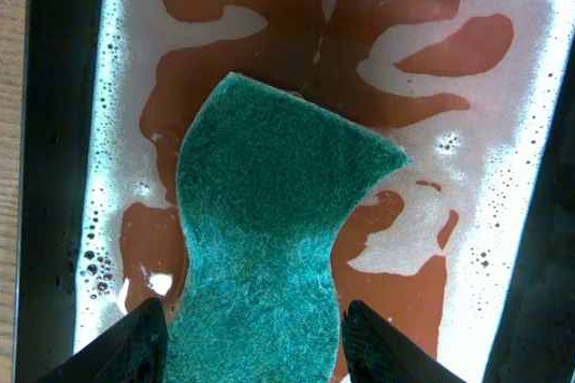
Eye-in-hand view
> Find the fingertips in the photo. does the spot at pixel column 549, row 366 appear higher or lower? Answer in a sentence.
The spot at pixel column 549, row 366 is lower in the photo.
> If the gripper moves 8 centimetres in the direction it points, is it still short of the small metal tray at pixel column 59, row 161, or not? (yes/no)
no
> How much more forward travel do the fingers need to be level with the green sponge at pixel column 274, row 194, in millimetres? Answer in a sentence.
The approach depth from the fingertips to the green sponge at pixel column 274, row 194 is about 31 millimetres.
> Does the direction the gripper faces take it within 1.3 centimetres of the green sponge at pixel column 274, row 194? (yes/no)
no
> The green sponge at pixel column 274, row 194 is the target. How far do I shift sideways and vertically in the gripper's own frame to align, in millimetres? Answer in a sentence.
In the gripper frame, pointing the fingers straight at the green sponge at pixel column 274, row 194 calls for a shift of 7 millimetres to the right and 22 millimetres up.
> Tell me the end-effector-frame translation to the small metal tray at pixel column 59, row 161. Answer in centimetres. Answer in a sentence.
The TCP reaches the small metal tray at pixel column 59, row 161 after a tool-frame translation of 6.4 centimetres to the left, 3.2 centimetres up and 3.6 centimetres forward.
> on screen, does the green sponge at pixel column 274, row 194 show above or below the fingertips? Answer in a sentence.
In the image, the green sponge at pixel column 274, row 194 is above the fingertips.
